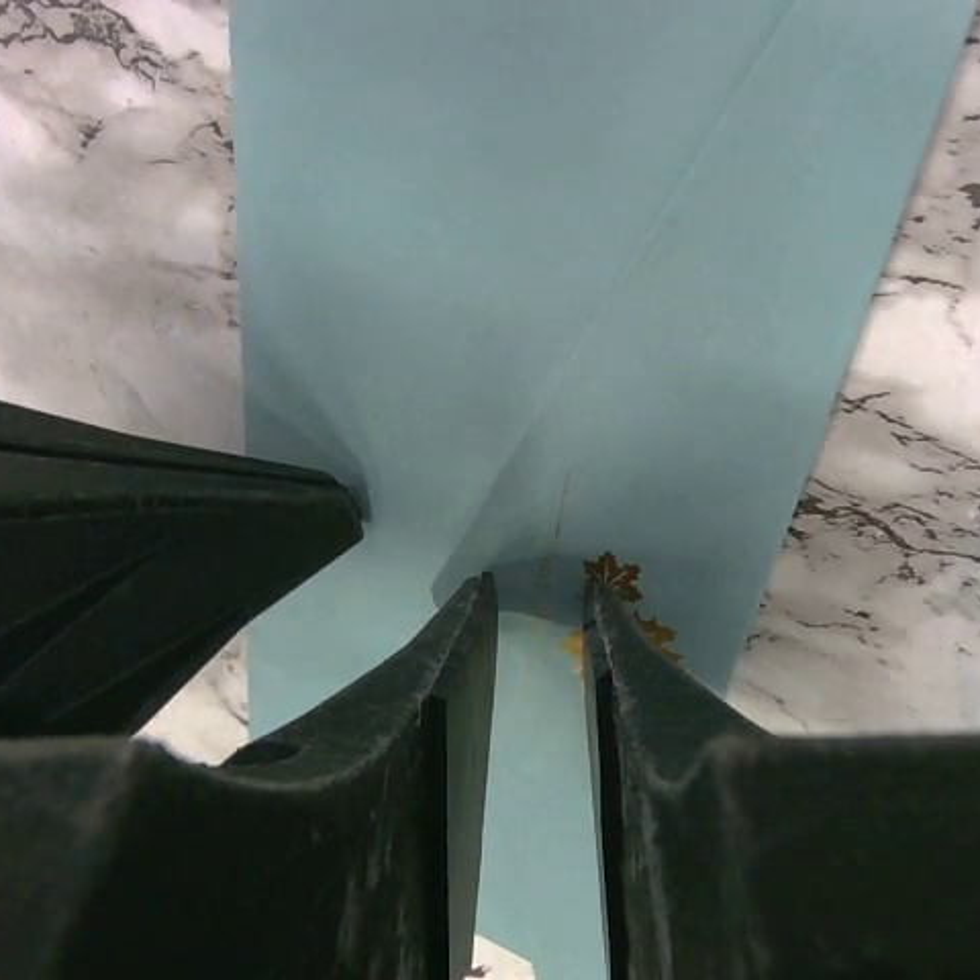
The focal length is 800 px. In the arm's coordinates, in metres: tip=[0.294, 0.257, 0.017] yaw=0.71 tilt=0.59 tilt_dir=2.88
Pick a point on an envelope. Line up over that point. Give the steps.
Envelope: pixel (566, 246)
Where the gripper would land: (549, 587)
Gap right in the picture ≈ 0.006 m
Gap up in the picture ≈ 0.064 m
Picture right, in the arm's axes = (cos(yaw), sin(yaw)) = (cos(0.71), sin(0.71)) = (0.758, 0.652)
Picture up, in the arm's axes = (-sin(yaw), cos(yaw)) = (-0.652, 0.758)
Move = gap right · picture right + gap up · picture up = 0.006 · (0.758, 0.652) + 0.064 · (-0.652, 0.758) = (-0.037, 0.052) m
Target = tip + move = (0.294, 0.257) + (-0.037, 0.052) = (0.257, 0.309) m
Length of the move = √((-0.037)² + 0.052²) = 0.064 m
Lined up before moving (within 0.02 m)? 0.064 ≥ 0.02, so no
